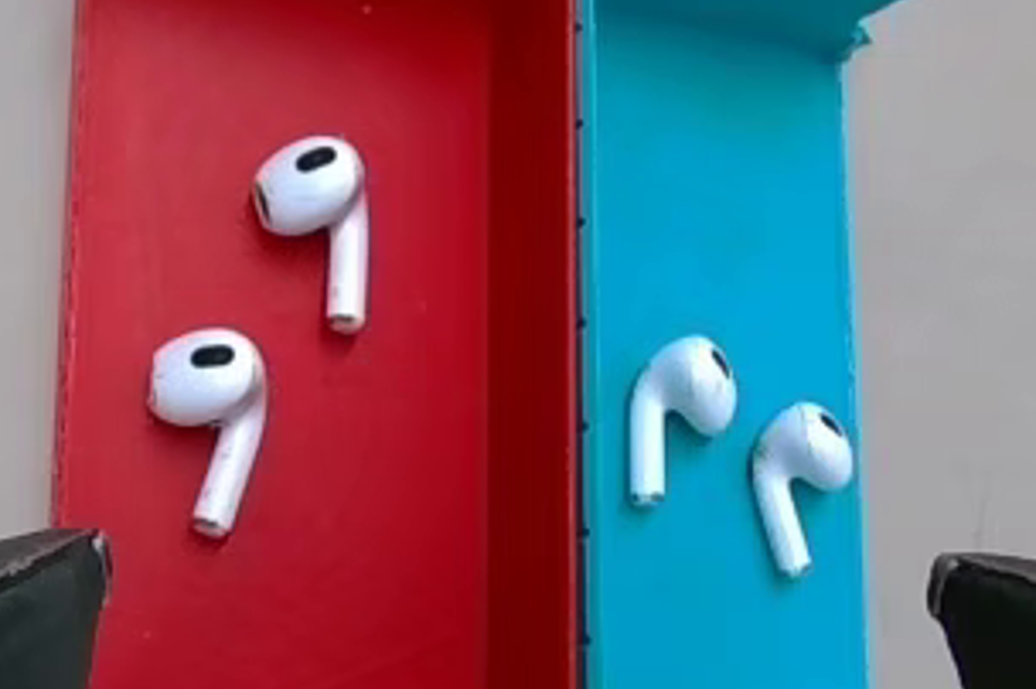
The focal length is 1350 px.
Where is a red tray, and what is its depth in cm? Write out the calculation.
Location: (352, 663)
Opposite edges: (65, 305), (573, 303)
Size in the image = √((573 − 65)² + (305 − 303)²) = 508 px
True size ≈ 7.7 cm
Distance = focal length × true size / size in the image = 1350 × 7.7 / 508 = 20.5 cm
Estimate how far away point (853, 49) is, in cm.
25.8
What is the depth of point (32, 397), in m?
0.202
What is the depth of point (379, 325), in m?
0.221
